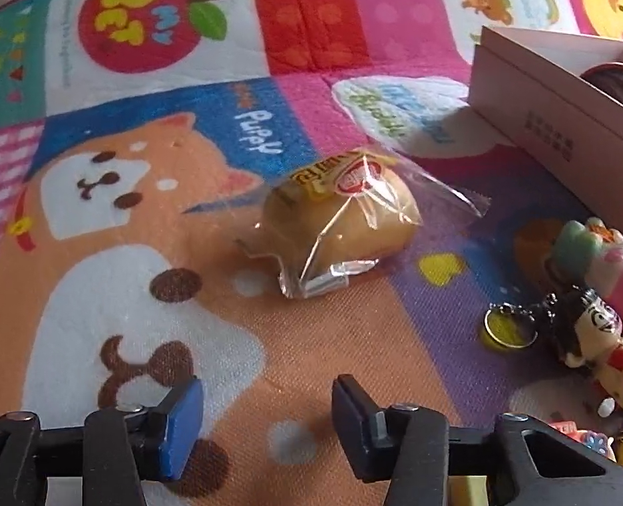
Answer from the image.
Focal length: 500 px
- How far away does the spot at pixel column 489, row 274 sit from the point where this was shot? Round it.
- Depth: 0.22 m.
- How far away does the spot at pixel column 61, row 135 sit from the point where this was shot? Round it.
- Depth: 0.35 m.
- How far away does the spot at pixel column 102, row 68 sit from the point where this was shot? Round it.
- Depth: 0.39 m.
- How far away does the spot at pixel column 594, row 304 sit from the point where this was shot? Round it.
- Depth: 0.17 m.
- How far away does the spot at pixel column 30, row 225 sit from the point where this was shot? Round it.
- Depth: 0.26 m.
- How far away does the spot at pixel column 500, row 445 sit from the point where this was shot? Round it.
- Depth: 0.08 m.
